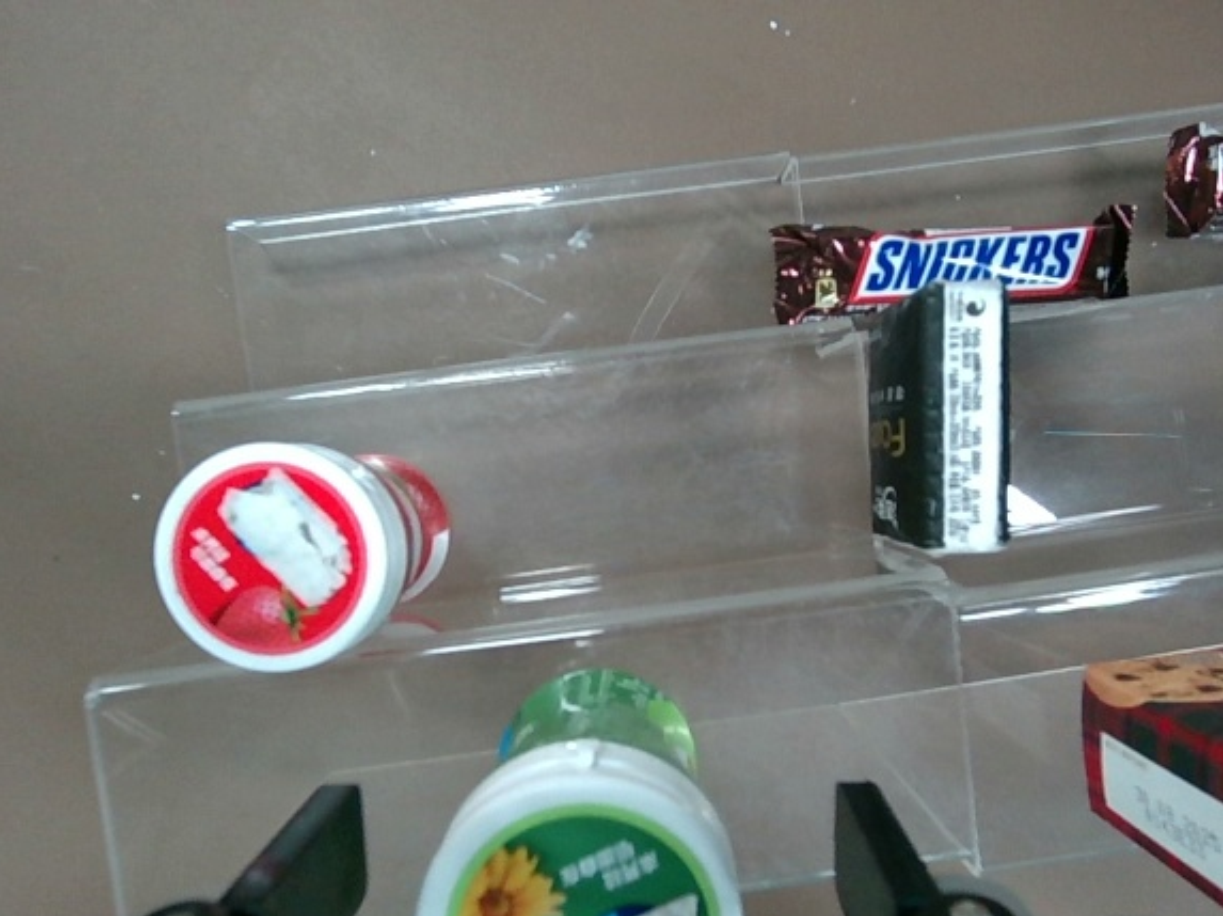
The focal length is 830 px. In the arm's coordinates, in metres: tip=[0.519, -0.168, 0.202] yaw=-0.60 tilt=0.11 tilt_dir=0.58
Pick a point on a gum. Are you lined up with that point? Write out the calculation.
Gum: at (581, 887)
Spot straight below the gripper: (603, 796)
Offset right in the picture ≈ -0.003 m
Offset up in the picture ≈ -0.007 m
Picture right, in the arm's axes = (cos(yaw), sin(yaw)) = (cos(-0.60), sin(-0.60)) = (0.825, -0.565)
Picture up, in the arm's axes = (-sin(yaw), cos(yaw)) = (0.565, 0.825)
Move = offset right × picture right + offset up × picture up = -0.003 × (0.825, -0.565) + (-0.007) × (0.565, 0.825) = (-0.006, -0.004) m
Target = tip + move = (0.519, -0.168) + (-0.006, -0.004) = (0.513, -0.172) m
Distance to move = √((-0.006)² + (-0.004)²) = 0.007 m
Lined up (within 0.02 m)? 0.007 < 0.02, so yes
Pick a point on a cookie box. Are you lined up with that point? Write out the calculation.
Cookie box: at (1221, 780)
Spot straight below the gripper: (603, 796)
Offset right in the picture ≈ 0.125 m
Offset up in the picture ≈ -0.003 m
Picture right, in the arm's axes = (cos(yaw), sin(yaw)) = (cos(-0.60), sin(-0.60)) = (0.825, -0.565)
Picture up, in the arm's axes = (-sin(yaw), cos(yaw)) = (0.565, 0.825)
Move = offset right × picture right + offset up × picture up = 0.125 × (0.825, -0.565) + (-0.003) × (0.565, 0.825) = (0.101, -0.073) m
Target = tip + move = (0.519, -0.168) + (0.101, -0.073) = (0.620, -0.241) m
Distance to move = √(0.101² + (-0.073)²) = 0.125 m
Lined up (within 0.02 m)? 0.125 ≥ 0.02, so no
